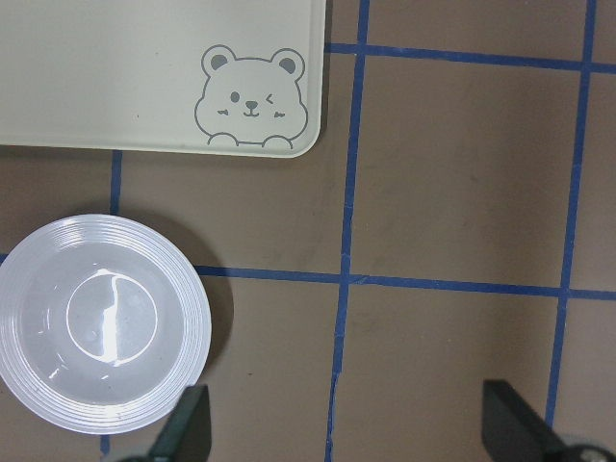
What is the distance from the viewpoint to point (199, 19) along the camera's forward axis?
1.482 feet

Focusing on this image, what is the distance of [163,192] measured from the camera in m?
0.466

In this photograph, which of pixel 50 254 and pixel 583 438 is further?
pixel 583 438

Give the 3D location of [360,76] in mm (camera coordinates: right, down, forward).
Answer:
(48, -157, 460)

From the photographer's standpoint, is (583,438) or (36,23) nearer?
(36,23)

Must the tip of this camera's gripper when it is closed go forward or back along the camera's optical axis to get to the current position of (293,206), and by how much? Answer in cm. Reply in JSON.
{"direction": "forward", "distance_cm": 31.0}

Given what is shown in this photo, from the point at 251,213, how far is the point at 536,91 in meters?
0.325

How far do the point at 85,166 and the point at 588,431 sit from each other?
618mm

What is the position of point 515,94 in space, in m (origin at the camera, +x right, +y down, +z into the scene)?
(0.211, -0.139, 0.465)

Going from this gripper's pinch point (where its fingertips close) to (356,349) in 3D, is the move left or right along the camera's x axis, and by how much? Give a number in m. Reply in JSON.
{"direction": "right", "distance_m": 0.035}

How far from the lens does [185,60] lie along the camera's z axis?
45.4cm

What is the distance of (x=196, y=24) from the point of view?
0.452 m

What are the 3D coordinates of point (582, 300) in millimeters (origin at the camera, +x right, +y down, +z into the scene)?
(292, 79, 482)

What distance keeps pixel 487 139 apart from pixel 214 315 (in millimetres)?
345

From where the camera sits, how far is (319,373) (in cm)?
48.3

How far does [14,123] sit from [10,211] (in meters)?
0.091

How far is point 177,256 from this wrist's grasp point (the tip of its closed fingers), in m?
0.320

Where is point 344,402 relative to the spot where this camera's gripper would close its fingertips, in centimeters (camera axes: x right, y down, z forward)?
(2.2, 13.1, 32.6)

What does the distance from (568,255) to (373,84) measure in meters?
0.278

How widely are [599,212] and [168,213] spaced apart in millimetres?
458

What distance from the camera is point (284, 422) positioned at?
0.486 metres

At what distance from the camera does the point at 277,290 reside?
0.476 m

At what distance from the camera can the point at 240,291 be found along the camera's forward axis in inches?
18.71

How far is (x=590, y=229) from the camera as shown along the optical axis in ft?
1.562
